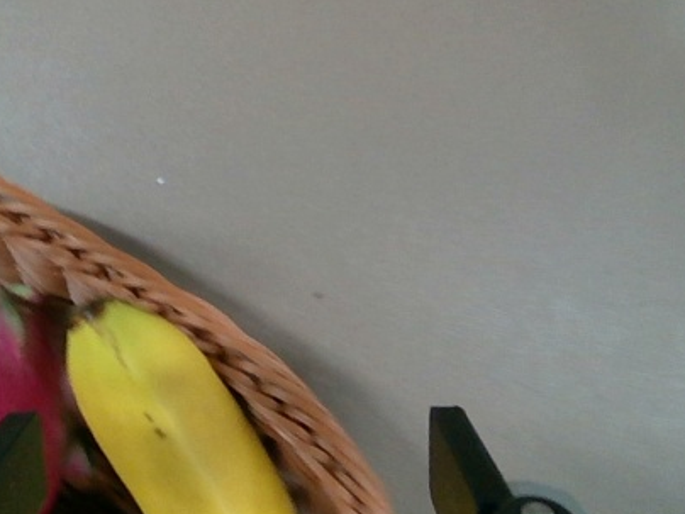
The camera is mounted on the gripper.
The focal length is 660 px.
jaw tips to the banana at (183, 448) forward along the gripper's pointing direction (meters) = 0.023
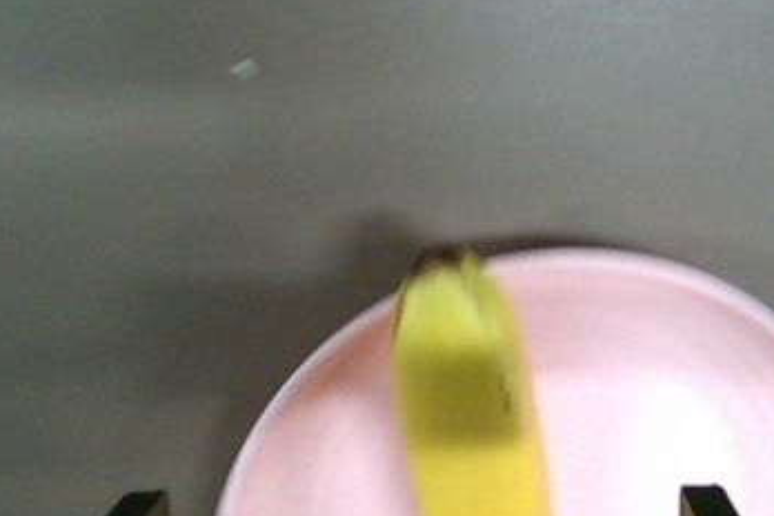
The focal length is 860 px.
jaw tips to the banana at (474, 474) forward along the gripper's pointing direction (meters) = 0.076
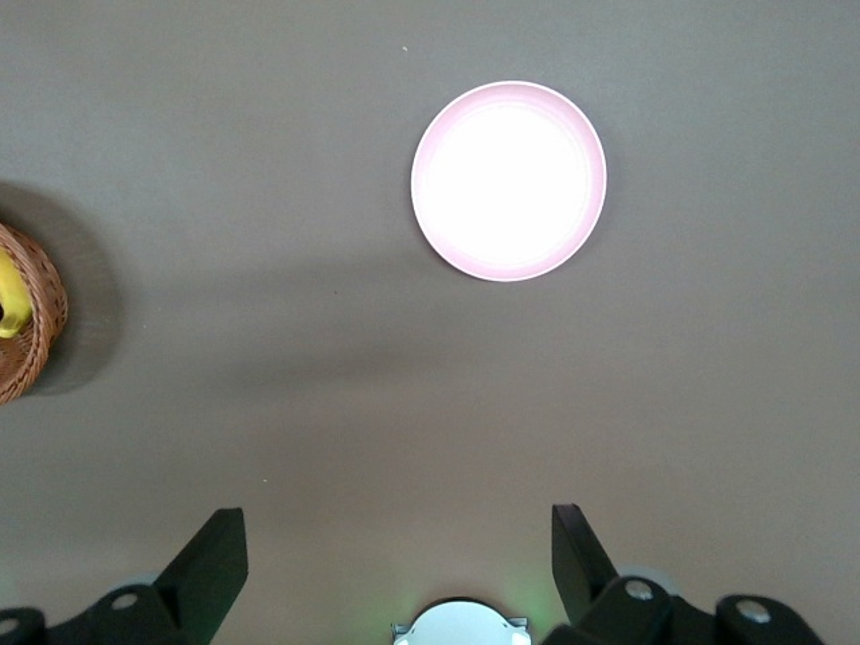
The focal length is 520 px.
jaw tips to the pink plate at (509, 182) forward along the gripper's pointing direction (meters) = 0.392
